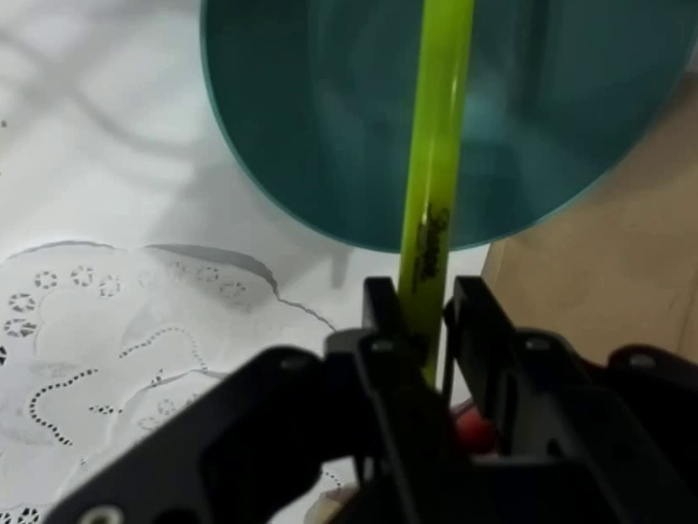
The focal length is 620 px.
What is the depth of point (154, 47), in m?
0.256
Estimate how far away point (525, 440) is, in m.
0.117
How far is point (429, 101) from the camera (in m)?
0.148
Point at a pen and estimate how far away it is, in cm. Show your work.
Pixel: (437, 114)
Edge pixels: (409, 165), (458, 170)
Apparent size = sqrt((458 - 409)^2 + (170 - 165)^2) = 49 px
Real size ≈ 1.2 cm
Depth = focal length * real size / apparent size = 620 * 1.2 / 49 = 15.2 cm
